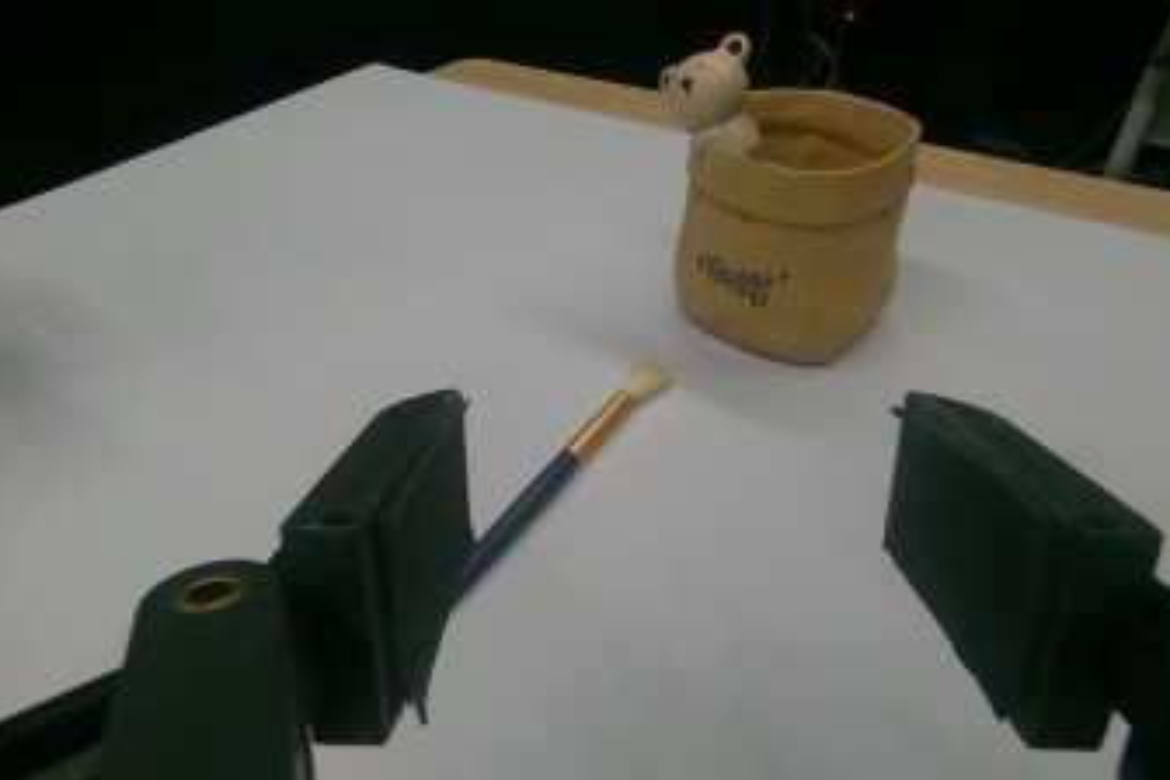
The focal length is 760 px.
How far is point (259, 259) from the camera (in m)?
0.382
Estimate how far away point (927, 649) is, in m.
0.198
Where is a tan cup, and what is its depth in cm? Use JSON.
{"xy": [792, 214], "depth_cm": 24.5}
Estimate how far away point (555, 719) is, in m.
0.192
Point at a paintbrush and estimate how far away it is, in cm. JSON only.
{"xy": [645, 381], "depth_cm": 27.8}
